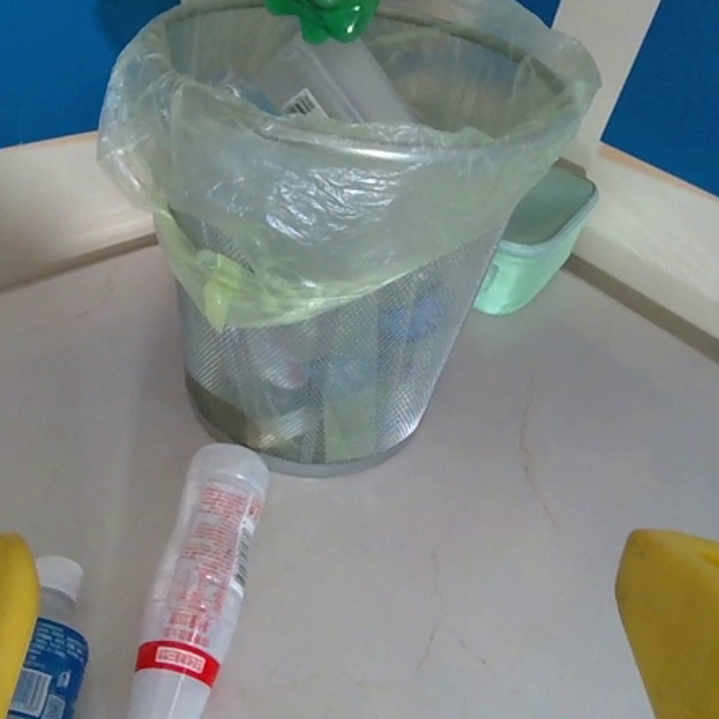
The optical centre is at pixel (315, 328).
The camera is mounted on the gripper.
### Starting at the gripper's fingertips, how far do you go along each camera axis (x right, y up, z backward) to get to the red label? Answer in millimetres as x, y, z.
[-71, -106, -273]

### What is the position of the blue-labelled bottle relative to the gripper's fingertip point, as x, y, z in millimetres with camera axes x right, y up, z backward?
[-137, -129, -226]

